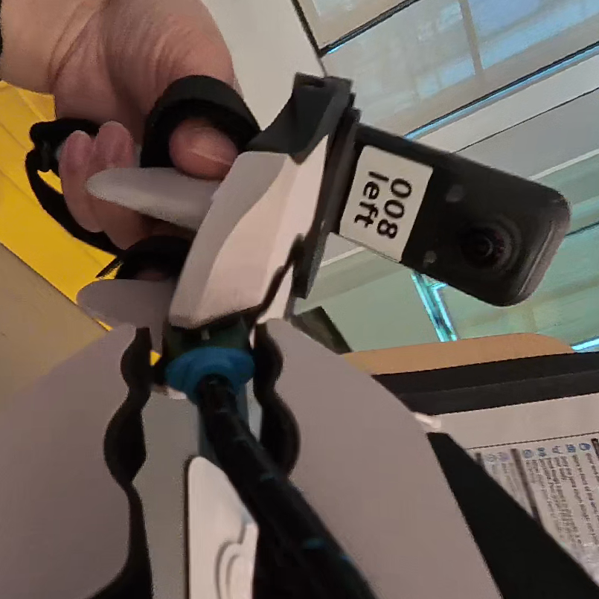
1. Guess how far the point at (266,121) is from the lens. In cm, please. No need to be exact.
339
2. Guess how far the point at (30,61) is from the lens. In cm, please. No need to be exact.
23
3. Guess how far the point at (68,31) is from the lens. In cm, please. No need to be exact.
23
